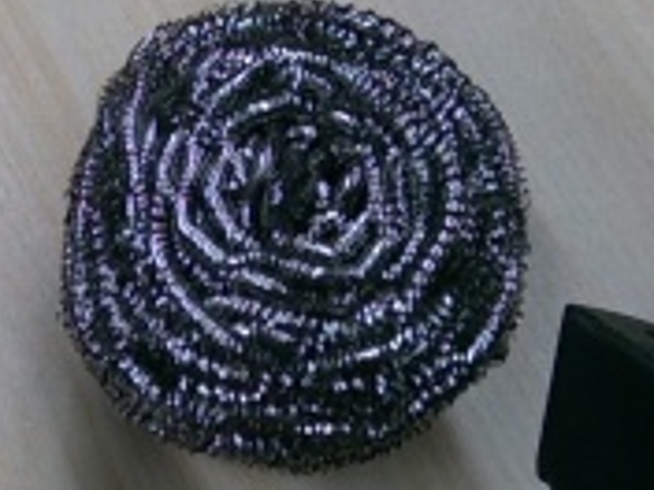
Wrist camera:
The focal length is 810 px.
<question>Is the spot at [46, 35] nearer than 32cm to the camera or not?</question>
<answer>Yep.</answer>
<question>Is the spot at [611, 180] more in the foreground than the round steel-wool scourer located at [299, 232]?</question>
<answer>Nope.</answer>
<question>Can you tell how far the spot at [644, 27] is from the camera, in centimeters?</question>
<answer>14.7cm.</answer>
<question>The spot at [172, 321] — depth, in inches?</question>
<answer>3.6in.</answer>
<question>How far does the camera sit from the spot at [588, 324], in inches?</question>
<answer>3.6in.</answer>
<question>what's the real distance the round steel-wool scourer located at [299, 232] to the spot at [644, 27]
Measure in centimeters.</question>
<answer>8.3cm.</answer>
